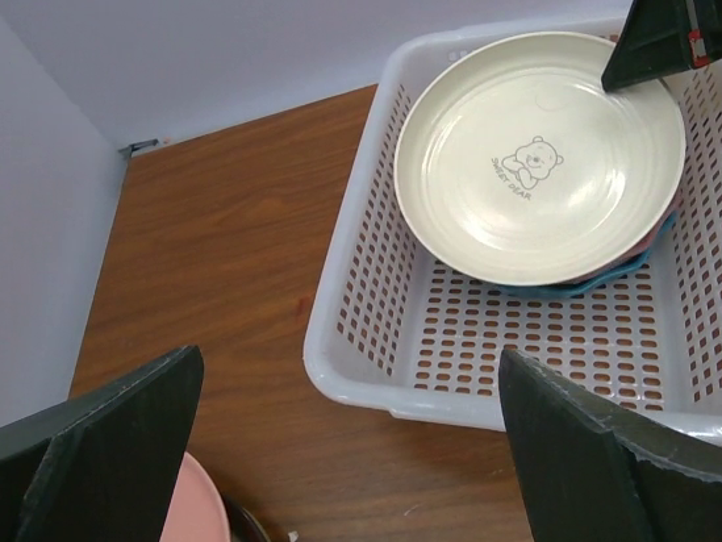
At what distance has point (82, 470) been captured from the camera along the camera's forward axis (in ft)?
0.29

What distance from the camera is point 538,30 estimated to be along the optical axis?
0.42 metres

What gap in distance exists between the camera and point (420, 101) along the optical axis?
40.4 cm

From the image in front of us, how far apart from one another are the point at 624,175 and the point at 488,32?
0.592 feet

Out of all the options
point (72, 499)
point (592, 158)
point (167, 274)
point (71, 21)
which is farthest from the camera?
point (71, 21)

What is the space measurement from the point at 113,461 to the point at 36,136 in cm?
60.3

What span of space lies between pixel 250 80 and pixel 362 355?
0.45 metres

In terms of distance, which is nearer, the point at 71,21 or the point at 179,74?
the point at 71,21

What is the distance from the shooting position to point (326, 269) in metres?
0.34

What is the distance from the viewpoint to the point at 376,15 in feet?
1.95

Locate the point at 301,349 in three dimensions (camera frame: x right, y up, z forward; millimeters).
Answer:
(-50, -67, 438)

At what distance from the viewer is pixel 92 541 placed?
9.2 cm

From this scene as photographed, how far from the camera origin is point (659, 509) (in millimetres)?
65

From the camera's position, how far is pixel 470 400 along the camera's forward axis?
10.53 inches

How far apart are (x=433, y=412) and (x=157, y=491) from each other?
174 millimetres

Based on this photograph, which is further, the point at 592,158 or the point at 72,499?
the point at 592,158

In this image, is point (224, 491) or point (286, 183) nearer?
point (224, 491)

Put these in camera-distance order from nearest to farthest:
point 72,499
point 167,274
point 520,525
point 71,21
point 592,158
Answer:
point 72,499, point 520,525, point 592,158, point 167,274, point 71,21

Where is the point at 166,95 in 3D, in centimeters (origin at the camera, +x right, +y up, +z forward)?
(-24.7, 22.3, 65.7)

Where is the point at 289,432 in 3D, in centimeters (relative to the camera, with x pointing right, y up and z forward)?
(-5.5, -12.5, 39.8)

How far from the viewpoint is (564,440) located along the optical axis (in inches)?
3.82

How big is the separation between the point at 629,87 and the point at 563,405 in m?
0.34

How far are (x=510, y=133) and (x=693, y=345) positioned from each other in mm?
198
